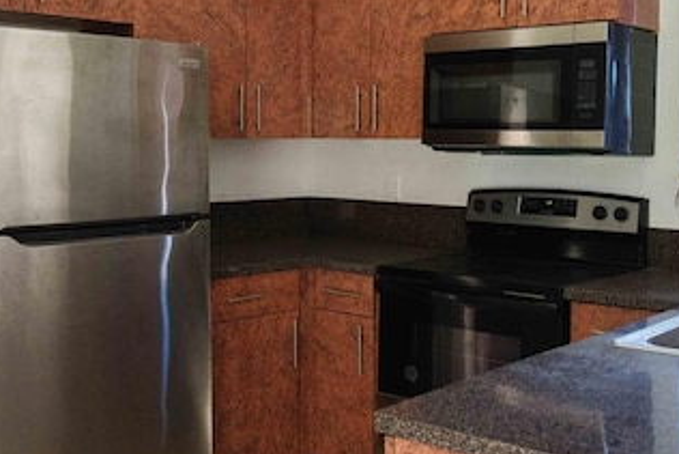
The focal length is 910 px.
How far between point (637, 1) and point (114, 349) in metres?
2.02

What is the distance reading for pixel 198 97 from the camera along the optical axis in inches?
114

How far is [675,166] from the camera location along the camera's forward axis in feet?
10.4

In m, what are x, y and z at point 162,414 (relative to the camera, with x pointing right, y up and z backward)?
(-0.55, -0.58, -2.88)

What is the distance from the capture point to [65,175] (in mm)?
2585

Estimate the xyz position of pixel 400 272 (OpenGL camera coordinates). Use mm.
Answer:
(217, -157, -3231)

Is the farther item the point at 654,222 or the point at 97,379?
the point at 654,222

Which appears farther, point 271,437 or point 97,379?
point 271,437

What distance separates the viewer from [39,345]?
2575mm

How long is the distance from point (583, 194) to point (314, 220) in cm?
140

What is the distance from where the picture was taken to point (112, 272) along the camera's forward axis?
8.89 ft

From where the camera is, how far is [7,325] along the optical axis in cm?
251

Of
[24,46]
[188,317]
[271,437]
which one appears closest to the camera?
[24,46]

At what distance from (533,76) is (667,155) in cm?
57

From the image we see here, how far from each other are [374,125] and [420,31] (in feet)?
1.40

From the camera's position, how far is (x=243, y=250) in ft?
12.3

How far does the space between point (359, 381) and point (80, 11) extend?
64.5 inches

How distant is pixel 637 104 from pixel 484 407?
1.88 m

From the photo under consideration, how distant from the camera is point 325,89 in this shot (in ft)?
12.5

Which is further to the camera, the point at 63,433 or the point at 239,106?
the point at 239,106

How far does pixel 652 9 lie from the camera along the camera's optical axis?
3.10m

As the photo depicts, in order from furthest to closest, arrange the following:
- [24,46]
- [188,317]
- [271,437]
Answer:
[271,437] > [188,317] > [24,46]

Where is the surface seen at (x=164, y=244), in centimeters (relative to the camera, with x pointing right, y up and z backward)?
(-54, -5, -283)
